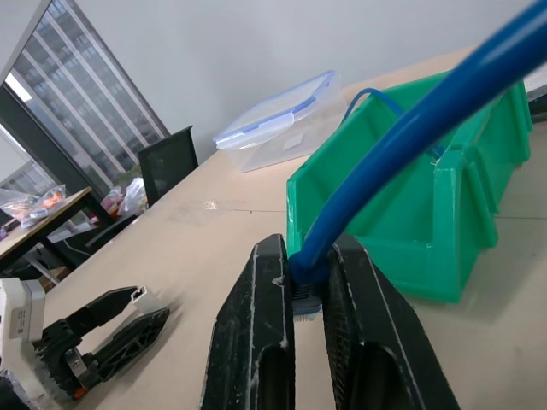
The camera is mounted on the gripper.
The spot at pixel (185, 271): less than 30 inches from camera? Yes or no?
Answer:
yes
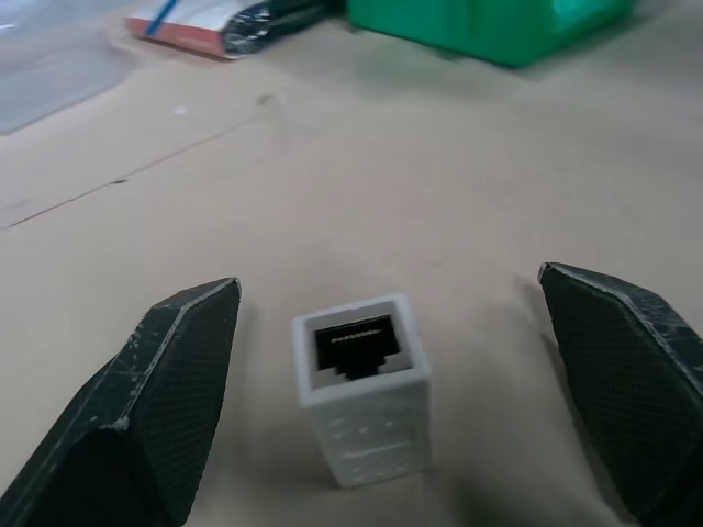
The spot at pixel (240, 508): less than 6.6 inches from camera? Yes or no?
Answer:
yes
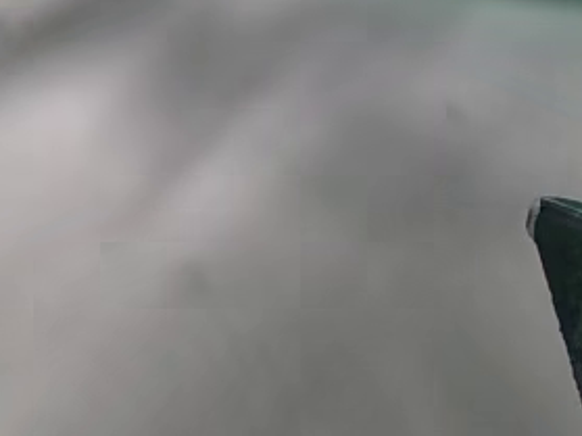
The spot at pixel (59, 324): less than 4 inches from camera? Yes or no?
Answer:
no
